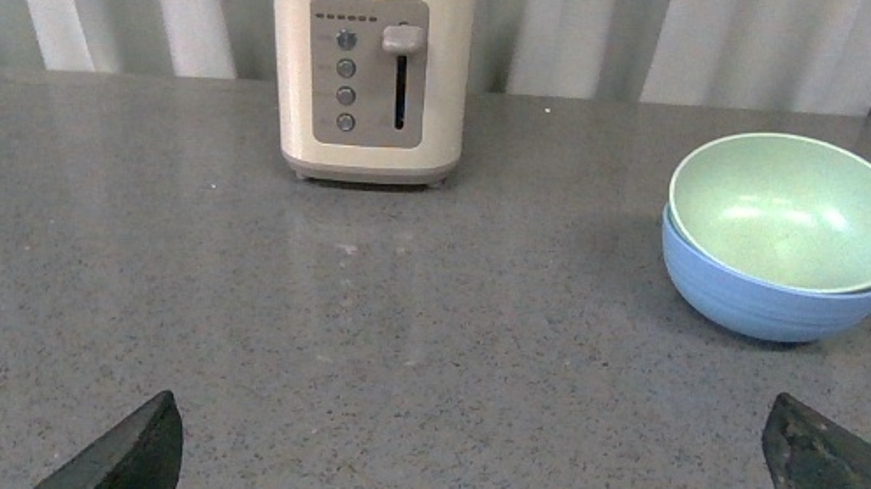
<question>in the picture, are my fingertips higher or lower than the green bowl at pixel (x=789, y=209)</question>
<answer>The fingertips are lower in the picture.</answer>
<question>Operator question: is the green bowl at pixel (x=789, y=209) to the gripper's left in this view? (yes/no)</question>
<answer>No</answer>
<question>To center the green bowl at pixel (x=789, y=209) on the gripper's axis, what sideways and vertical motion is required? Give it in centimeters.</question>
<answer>Move the gripper 25.2 cm to the right and 12.7 cm down.</answer>
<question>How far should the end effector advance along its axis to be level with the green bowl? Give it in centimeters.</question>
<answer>Close to 34.5 cm.</answer>
